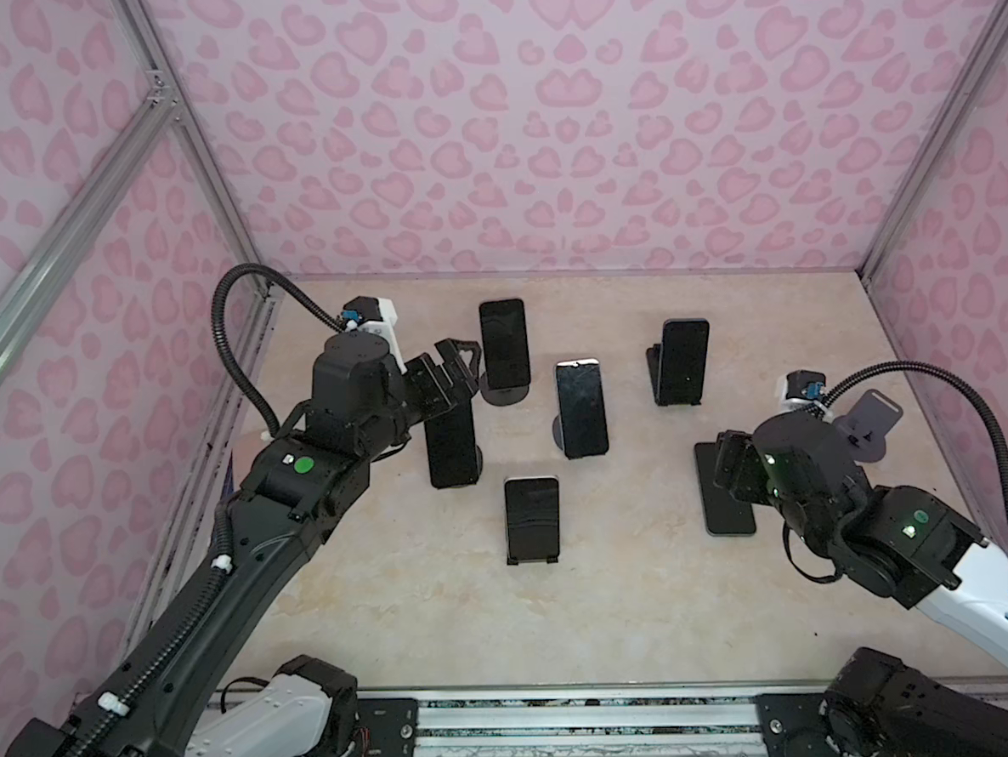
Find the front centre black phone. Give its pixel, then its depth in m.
(529, 533), 0.839 m
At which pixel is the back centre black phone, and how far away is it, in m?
(502, 319), 0.970 m
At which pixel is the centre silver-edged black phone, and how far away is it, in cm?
(583, 418), 95.8 cm
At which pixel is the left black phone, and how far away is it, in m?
(450, 441), 0.909 m
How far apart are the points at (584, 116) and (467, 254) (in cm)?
35.3
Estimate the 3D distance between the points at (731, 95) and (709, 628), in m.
0.775
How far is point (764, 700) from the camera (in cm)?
76.8
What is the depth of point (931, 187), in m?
1.065
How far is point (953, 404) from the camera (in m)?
1.055
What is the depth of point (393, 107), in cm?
99.9
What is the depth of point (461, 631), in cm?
83.0
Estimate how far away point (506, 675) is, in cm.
79.4
